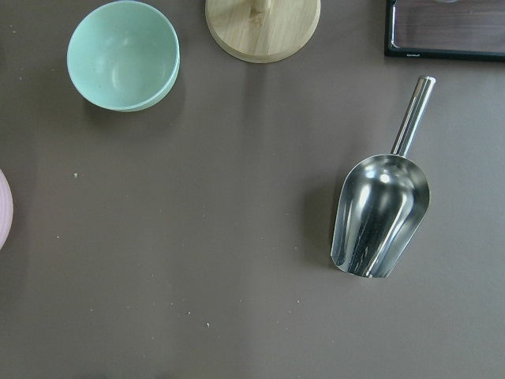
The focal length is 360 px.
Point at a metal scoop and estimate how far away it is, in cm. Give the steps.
Location: (384, 197)
Edges: (364, 160), (429, 199)
Size in pixels = sqrt((429 - 364)^2 + (199 - 160)^2) = 76 px
Real size: about 8.3 cm
Depth = focal length * real size / size in pixels = 360 * 8.3 / 76 = 39.3 cm
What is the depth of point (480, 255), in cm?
43.6
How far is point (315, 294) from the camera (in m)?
0.442
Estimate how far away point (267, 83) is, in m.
0.473
